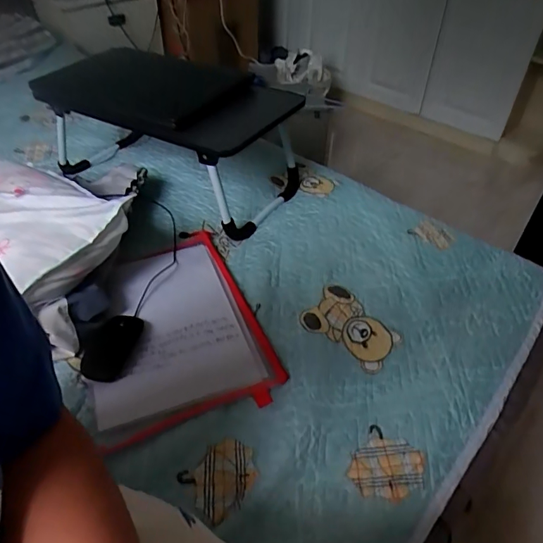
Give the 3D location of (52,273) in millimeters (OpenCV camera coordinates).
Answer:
(-289, 3, 588)

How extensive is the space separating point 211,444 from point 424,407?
0.27 metres

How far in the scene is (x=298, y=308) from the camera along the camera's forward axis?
0.69 meters

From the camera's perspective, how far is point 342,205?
2.977 feet

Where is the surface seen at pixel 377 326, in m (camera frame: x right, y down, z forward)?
(0.159, 0.083, 0.670)

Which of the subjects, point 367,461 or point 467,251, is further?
point 467,251

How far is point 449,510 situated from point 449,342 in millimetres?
230

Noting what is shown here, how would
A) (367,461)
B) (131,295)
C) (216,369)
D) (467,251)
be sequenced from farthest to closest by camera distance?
(467,251) > (131,295) > (216,369) > (367,461)

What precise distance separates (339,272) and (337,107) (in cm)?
124.4

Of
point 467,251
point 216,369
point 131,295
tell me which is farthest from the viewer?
point 467,251

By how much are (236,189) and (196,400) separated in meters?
0.51

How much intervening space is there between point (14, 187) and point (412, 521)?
688mm

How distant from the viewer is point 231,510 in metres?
0.48

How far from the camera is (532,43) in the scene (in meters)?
1.68

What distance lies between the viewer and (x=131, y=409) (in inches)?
22.19

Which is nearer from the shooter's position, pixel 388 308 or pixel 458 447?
pixel 458 447

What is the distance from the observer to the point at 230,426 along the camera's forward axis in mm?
550

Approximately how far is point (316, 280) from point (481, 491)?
807 millimetres

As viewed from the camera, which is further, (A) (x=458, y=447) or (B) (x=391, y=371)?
(B) (x=391, y=371)

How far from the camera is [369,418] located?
22.20 inches

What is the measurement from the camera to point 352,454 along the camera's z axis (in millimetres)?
530

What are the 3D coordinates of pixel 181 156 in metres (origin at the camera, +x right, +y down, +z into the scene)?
(-0.202, -0.260, 1.006)

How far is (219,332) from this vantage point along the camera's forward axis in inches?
25.51
